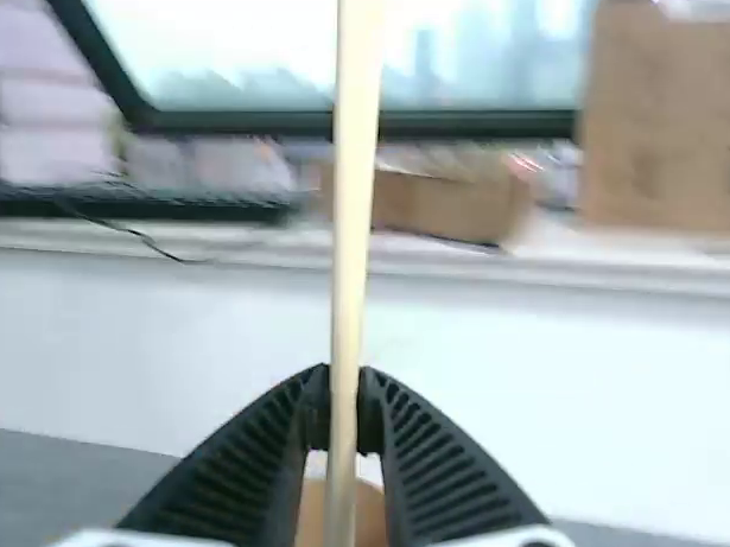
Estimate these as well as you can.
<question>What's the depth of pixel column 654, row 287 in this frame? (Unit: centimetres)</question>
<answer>About 40.8 centimetres.</answer>
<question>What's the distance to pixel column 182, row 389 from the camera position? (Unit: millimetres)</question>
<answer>About 576 millimetres.</answer>
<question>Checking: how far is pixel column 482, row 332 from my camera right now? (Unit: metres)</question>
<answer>About 0.476 metres.</answer>
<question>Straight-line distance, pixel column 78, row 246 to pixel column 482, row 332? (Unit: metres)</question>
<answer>About 0.392 metres.</answer>
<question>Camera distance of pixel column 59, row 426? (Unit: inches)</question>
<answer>About 24.7 inches.</answer>
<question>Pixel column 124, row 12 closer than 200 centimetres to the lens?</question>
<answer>Yes.</answer>
